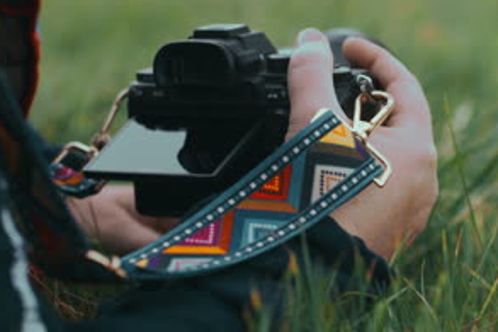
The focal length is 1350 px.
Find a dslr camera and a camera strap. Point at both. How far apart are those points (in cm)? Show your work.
Dslr camera: pixel (208, 116), depth: about 66.8 cm
Camera strap: pixel (277, 220), depth: about 63.4 cm
Offset in the image plane: about 6.1 cm
Depth offset = 66.8 - 63.4 = 3.4 cm
Total distance = sqrt(offset in the image plane^2 + depth offset^2) = sqrt(6.1^2 + 3.4^2) = 7.0 cm
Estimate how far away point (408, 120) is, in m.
0.70
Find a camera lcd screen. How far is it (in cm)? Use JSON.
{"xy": [165, 152], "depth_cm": 66.2}
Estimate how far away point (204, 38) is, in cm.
66.7
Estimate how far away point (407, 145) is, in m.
0.68
